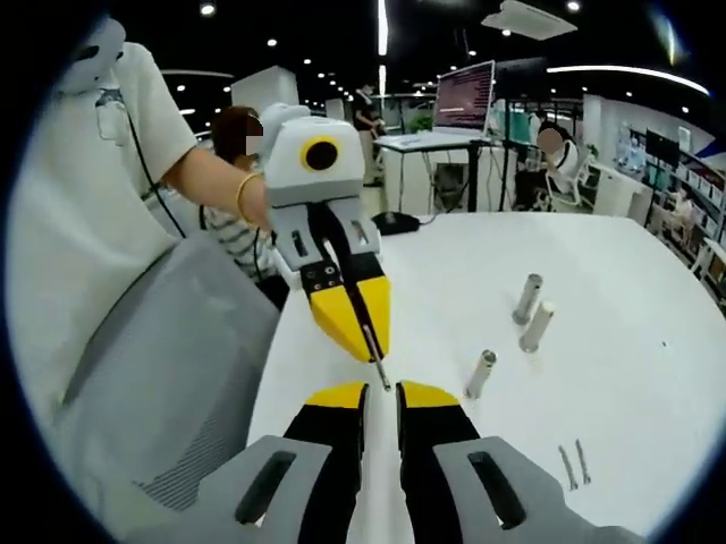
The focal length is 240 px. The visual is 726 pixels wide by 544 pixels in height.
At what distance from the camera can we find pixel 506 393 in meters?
0.192

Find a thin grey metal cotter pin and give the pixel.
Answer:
(380, 372)

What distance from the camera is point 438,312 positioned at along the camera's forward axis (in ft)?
0.978

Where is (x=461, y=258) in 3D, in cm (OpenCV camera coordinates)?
(14.8, -3.1, 39.1)

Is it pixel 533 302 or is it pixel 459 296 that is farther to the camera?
pixel 459 296

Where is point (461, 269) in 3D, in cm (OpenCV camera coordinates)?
(13.9, -1.3, 36.9)

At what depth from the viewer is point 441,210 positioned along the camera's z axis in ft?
7.949

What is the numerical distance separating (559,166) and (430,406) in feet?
7.738

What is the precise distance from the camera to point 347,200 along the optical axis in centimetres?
18.9

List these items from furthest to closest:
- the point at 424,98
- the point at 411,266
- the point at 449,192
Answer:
1. the point at 424,98
2. the point at 449,192
3. the point at 411,266

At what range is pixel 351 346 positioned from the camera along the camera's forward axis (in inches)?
4.97

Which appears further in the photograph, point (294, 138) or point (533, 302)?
point (533, 302)

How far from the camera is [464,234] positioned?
0.462 metres

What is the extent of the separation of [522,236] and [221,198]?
21.22 inches

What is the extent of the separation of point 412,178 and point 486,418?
2.005 metres

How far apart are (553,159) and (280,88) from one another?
13.772 ft

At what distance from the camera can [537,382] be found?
0.630 ft

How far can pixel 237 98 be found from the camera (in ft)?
9.602
